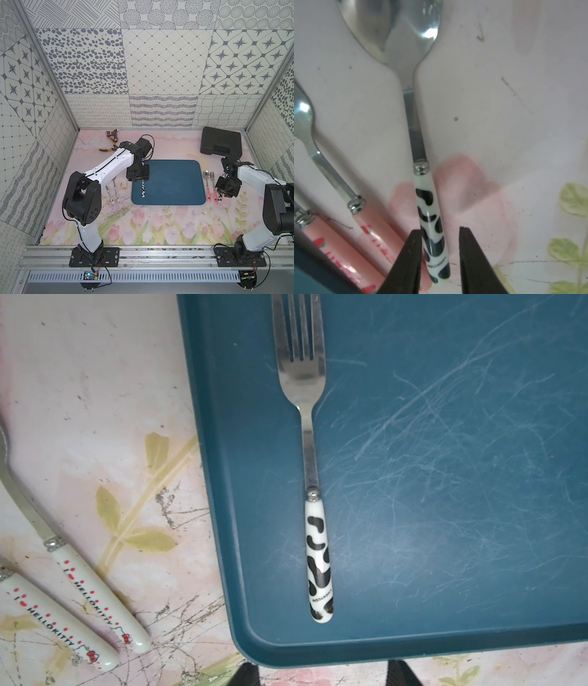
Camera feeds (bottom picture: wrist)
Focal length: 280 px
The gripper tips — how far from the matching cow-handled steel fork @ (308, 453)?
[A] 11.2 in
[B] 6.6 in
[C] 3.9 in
C
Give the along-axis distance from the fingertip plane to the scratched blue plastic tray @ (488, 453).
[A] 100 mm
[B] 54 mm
A
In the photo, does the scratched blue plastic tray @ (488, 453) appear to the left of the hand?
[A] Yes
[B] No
B
